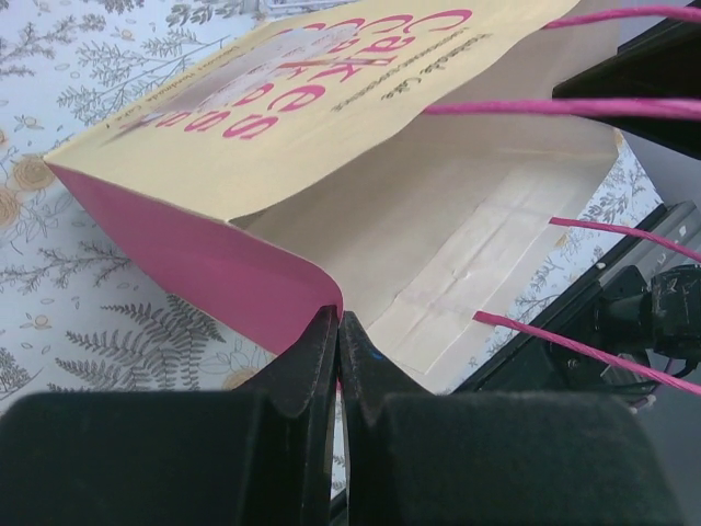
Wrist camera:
Compared with point column 38, row 148, is point column 320, row 238 farther from the camera? Yes or no?
No
How much distance separates the camera from point column 151, row 63 in inches? Tell me briefly.
Measured from the camera, point column 151, row 63 is 15.1 in away.
What's the depth of point column 59, row 341 in this frame in inches? Tell me briefly.
The range from the camera to point column 59, row 341 is 12.2 in.
Is point column 485, row 205 less than 7 in away from where the picture was taken? Yes or no?
No
Would you say point column 92, row 99 lies more than 8 in from where the camera is? Yes or no?
Yes
Estimate how far from the lens point column 480, row 307 is. [inches] Tell me briefly.
Point column 480, row 307 lies at roughly 8.0 in from the camera.
